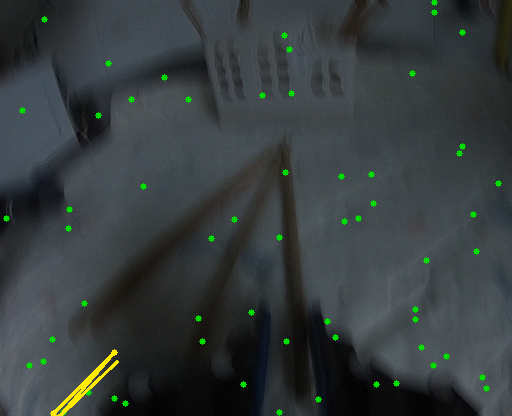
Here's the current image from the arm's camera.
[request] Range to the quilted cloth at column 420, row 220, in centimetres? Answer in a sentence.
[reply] I'd say 16.5 centimetres.
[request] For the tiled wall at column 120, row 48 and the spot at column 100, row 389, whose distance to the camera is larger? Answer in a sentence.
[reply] The tiled wall at column 120, row 48 lies farther out.
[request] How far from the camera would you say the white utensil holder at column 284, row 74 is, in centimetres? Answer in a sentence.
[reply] It's about 30.2 centimetres away.
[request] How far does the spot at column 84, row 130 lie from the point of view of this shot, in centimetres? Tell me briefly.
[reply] Roughly 59.8 centimetres from the viewpoint.
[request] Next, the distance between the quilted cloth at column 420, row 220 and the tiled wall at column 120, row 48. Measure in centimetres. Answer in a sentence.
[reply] That's roughly 63.7 centimetres.
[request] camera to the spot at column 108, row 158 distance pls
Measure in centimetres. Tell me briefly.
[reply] Estimated at 39.3 centimetres.
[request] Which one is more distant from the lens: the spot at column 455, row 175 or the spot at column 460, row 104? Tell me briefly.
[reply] The spot at column 460, row 104.
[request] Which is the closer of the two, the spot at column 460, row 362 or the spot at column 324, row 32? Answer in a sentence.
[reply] The closer one is the spot at column 460, row 362.
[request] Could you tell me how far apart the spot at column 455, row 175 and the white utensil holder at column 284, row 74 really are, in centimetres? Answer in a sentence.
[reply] It comes to 22.3 centimetres.
